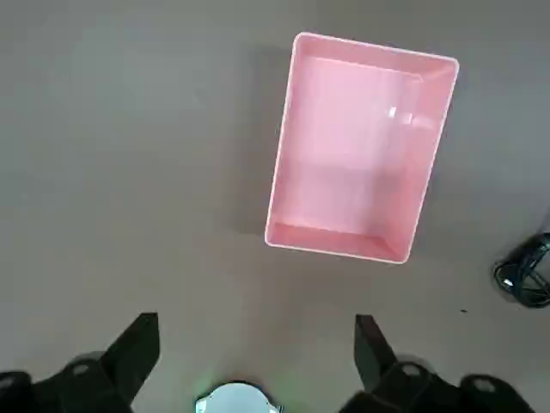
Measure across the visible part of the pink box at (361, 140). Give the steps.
Actual size ≈ 32.6 cm
Endpoints: (342, 256), (377, 45)
Size in pixels = sqrt((377 - 342)^2 + (256 - 45)^2) = 214 px
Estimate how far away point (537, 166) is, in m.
0.612
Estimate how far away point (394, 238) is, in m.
0.612
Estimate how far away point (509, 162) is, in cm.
61.0
